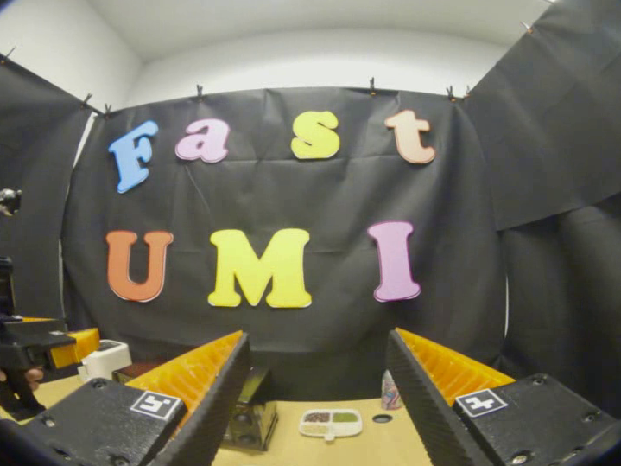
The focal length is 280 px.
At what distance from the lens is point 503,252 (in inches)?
33.57

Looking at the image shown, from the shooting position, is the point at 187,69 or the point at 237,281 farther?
the point at 187,69

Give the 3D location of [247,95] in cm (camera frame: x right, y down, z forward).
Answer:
(-29.1, -70.7, 110.6)

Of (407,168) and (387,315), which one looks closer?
(387,315)

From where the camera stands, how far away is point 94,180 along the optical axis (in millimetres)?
1028

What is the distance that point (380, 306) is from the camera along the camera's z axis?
0.877m

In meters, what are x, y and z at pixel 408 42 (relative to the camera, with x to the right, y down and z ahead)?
(0.719, -1.589, 1.504)

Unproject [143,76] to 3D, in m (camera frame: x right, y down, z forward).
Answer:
(-1.368, -1.425, 1.610)

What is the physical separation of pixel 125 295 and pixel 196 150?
2.448 ft

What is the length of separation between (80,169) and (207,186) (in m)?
0.792

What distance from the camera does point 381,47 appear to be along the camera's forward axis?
149.6 cm

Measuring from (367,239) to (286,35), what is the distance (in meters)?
1.861

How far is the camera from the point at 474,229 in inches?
35.61

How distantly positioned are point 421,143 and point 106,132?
1.548m

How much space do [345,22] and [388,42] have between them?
1.344ft

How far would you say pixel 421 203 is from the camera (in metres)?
0.938

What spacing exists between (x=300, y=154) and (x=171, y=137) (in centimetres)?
61.1

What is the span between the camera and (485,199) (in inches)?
36.50

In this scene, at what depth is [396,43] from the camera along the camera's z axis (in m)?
1.506

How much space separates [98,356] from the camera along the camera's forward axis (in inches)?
24.36

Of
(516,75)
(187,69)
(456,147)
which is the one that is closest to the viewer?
(516,75)

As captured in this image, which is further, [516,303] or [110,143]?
[110,143]

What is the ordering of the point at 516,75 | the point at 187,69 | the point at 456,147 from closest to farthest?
1. the point at 516,75
2. the point at 456,147
3. the point at 187,69
